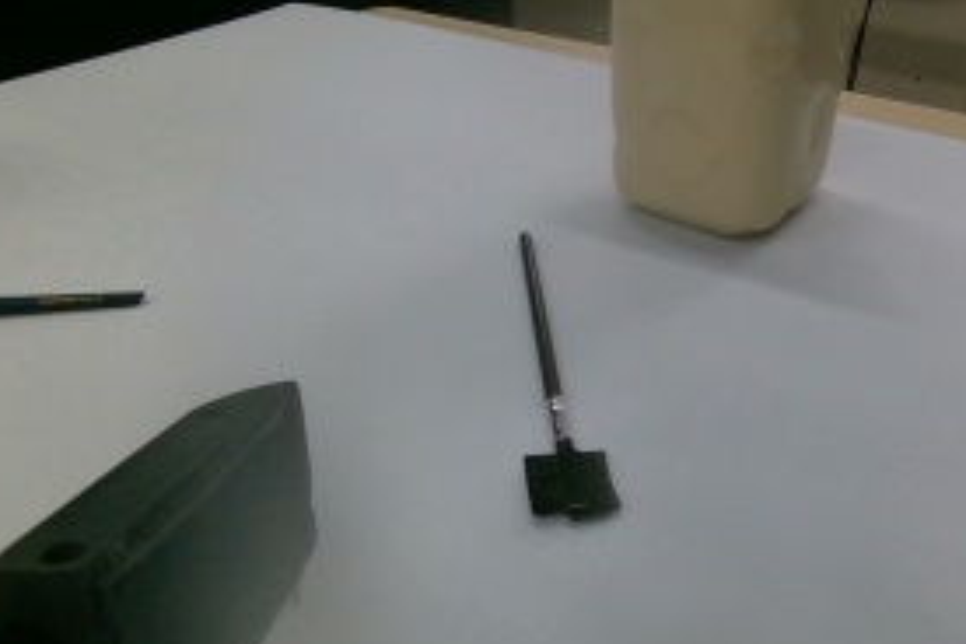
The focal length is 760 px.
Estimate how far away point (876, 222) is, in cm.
34.2
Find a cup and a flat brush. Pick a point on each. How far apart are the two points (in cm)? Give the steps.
Cup: pixel (733, 82), depth ≈ 28.6 cm
Flat brush: pixel (551, 362), depth ≈ 26.2 cm
Gap in the image plane ≈ 12.5 cm
Depth gap = 28.6 − 26.2 = 2.4 cm
Straight-line distance = √(gap in the image plane² + depth gap²) = √(12.5² + 2.4²) = 12.7 cm
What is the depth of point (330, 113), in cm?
46.1
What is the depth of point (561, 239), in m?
0.336
